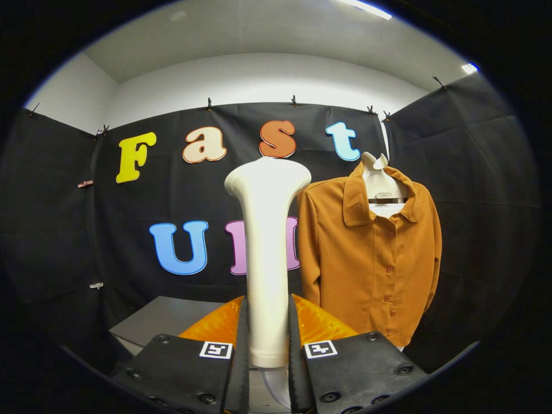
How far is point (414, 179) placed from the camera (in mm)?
874

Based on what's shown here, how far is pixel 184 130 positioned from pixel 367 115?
47.64 inches

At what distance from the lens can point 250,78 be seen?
39.86 inches

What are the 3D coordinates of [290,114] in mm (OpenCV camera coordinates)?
(93, -630, 995)

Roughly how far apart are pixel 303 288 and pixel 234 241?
57.4 centimetres

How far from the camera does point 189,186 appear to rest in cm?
88.8

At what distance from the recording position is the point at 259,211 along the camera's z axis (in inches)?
5.66

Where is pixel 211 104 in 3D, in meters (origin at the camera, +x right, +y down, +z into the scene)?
(-0.387, -0.728, 0.953)

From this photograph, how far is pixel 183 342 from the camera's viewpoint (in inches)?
2.20

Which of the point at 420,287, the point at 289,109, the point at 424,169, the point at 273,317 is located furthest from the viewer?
the point at 289,109

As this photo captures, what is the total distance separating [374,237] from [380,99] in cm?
146.4

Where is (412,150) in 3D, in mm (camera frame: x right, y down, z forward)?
(819, -396, 871)

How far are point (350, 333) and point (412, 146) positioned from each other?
1218 mm

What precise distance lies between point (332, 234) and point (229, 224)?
61.3cm

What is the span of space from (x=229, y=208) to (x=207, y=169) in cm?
26.1

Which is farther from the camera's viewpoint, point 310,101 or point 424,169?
point 310,101

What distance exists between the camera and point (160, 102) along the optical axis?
915mm

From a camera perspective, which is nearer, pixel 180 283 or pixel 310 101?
pixel 180 283

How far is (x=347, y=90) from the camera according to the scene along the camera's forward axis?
43.29 inches

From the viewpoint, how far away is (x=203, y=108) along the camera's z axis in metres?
0.932

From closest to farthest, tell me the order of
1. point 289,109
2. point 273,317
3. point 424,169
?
point 273,317 < point 424,169 < point 289,109

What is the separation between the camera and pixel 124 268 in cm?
78.7

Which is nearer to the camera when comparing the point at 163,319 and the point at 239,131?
the point at 163,319
